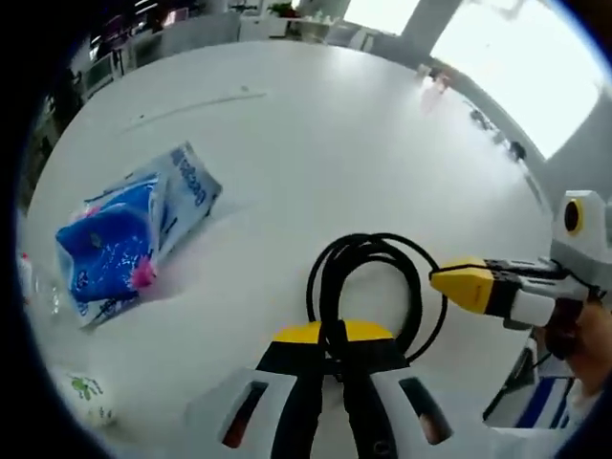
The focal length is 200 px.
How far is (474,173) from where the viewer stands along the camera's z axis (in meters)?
0.342

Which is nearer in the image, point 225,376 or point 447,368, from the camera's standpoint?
point 225,376

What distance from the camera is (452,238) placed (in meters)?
0.227

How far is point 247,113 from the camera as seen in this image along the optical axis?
236mm

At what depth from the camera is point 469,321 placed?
0.179 meters

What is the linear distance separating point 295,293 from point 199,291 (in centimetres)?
7.8

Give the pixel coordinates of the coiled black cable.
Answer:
(368, 287)

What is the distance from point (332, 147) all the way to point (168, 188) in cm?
19.3

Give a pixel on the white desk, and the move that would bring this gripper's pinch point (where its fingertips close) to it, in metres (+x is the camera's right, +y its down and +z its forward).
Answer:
(363,144), offset (0.055, -0.176, 0.135)

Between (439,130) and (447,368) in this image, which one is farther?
(439,130)

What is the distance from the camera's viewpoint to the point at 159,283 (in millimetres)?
122

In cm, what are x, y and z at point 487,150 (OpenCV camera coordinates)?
(54.4, -28.5, 47.9)

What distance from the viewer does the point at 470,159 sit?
373 mm

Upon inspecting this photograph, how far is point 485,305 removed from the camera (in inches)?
3.90

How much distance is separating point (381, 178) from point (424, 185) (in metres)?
0.073

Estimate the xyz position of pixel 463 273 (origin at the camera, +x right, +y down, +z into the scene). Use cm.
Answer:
(9.4, 2.7, 11.4)

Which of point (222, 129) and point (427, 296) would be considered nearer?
point (427, 296)

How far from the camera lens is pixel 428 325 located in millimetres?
166

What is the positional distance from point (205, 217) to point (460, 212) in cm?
32.3
